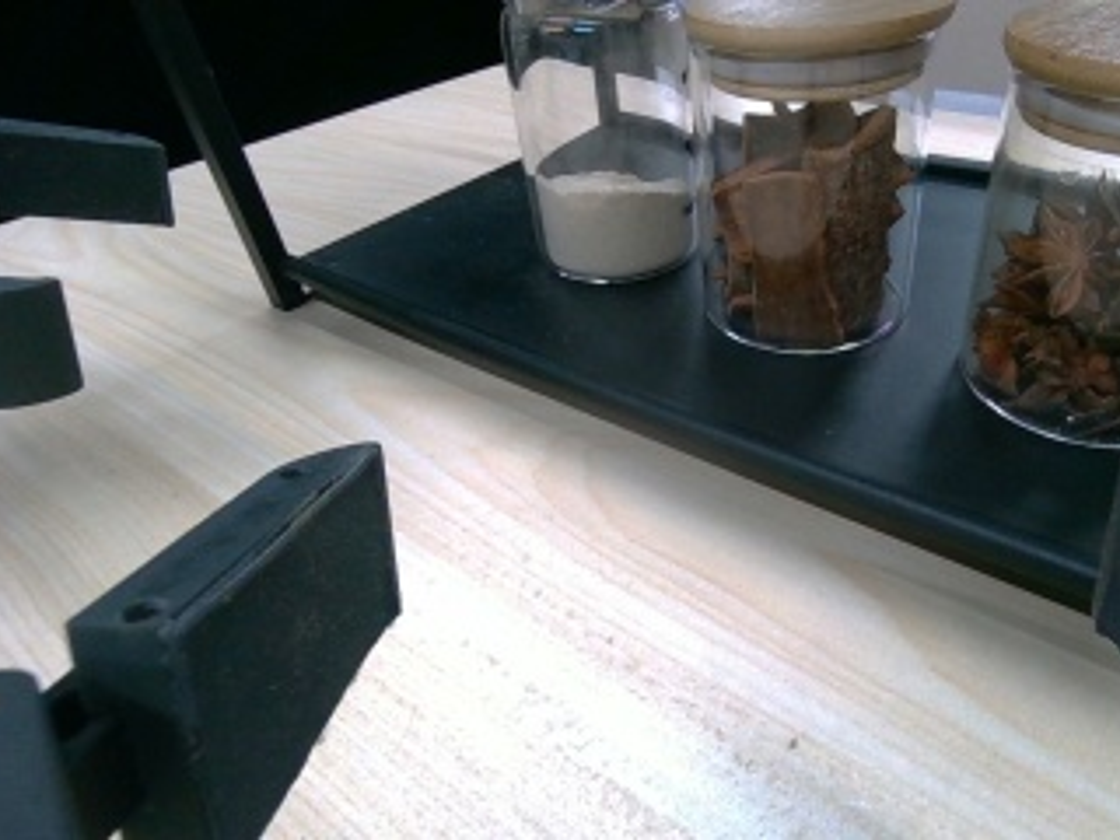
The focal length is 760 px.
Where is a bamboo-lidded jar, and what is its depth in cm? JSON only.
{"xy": [810, 64], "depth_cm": 17.2}
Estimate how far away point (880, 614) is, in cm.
16.1
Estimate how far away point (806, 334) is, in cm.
21.9
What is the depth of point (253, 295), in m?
0.298
